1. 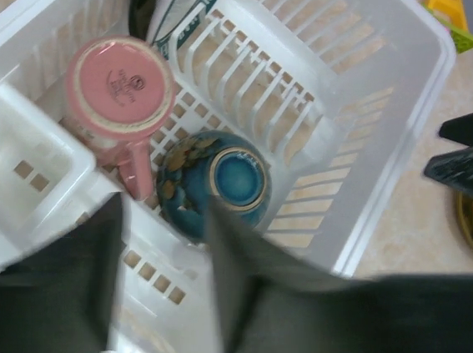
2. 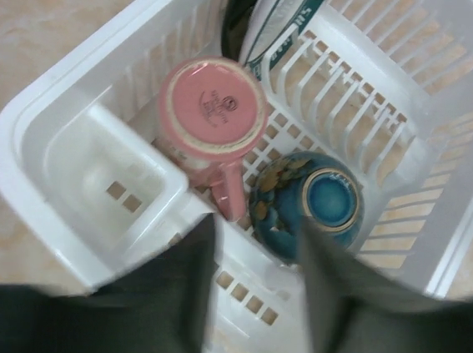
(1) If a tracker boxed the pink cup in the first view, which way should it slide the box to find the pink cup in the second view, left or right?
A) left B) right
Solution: B)
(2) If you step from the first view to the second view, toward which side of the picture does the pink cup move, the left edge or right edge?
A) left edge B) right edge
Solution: B)
